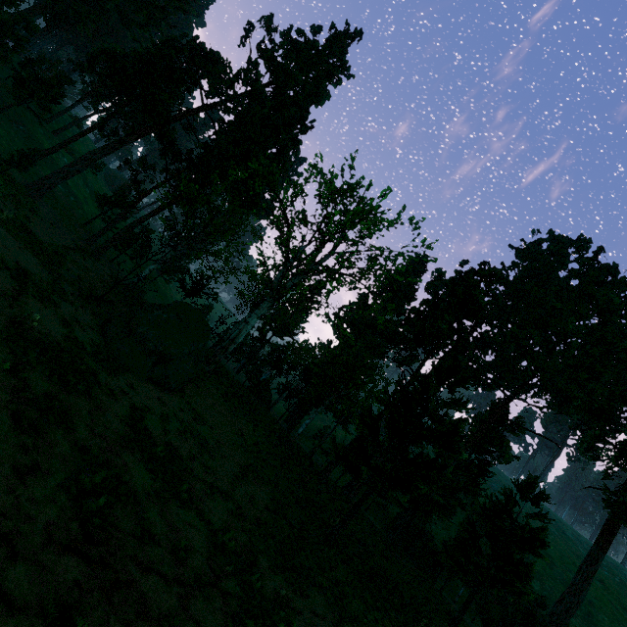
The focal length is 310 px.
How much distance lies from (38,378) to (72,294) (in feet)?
39.7

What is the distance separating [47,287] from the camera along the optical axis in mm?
15141

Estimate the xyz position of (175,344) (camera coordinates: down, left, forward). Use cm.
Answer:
(197, 879, 2002)

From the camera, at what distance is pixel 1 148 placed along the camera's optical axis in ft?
99.1

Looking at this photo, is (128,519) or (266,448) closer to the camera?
(128,519)

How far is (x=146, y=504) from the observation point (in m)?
9.30

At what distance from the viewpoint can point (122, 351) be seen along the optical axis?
17.6 m

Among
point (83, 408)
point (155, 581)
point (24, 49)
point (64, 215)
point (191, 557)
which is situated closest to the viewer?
point (155, 581)

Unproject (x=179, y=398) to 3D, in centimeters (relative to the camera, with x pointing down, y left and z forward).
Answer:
(520, 821, 1925)

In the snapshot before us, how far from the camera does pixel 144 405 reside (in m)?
15.2

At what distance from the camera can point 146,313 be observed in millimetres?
20469

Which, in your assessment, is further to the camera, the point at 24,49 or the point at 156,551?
the point at 24,49

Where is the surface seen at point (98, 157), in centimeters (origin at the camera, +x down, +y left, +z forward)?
(-1601, 2204, 3212)

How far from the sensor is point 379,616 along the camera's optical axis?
1572 cm

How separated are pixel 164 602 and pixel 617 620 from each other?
260ft

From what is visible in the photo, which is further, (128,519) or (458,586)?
(458,586)

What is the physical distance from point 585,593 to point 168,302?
6946 centimetres

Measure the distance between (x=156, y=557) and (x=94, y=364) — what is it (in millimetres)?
8554

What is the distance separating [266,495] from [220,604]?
32.0ft

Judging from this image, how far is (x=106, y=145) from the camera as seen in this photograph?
32.3 meters

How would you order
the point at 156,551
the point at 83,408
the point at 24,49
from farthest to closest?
the point at 24,49 > the point at 83,408 > the point at 156,551

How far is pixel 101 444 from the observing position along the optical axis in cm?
957

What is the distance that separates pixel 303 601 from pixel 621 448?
28.9 metres
